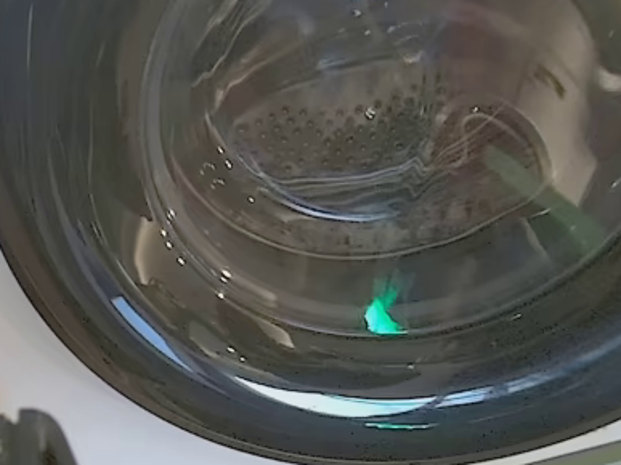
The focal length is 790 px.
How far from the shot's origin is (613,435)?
25.52 inches

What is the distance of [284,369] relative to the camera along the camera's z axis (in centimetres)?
56.2

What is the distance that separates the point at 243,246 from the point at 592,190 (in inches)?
7.96

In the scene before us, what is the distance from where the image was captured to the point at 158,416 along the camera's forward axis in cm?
56.5

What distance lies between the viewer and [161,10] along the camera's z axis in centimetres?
46.7

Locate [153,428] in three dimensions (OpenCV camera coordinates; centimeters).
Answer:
(-12.0, 15.7, 62.4)

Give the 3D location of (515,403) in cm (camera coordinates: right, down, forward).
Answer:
(12.9, 11.4, 57.6)

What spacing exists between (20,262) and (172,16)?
0.179 m

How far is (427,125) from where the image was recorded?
52.8 cm

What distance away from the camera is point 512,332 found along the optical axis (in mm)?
570

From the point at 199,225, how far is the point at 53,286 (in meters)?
0.105

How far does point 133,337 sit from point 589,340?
0.927 feet

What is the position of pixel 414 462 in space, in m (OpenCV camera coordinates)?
(0.072, 0.161, 0.589)

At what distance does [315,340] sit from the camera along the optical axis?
0.564 meters

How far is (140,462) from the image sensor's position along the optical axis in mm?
648

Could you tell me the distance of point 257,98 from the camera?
513 mm

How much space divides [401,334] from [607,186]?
144 millimetres
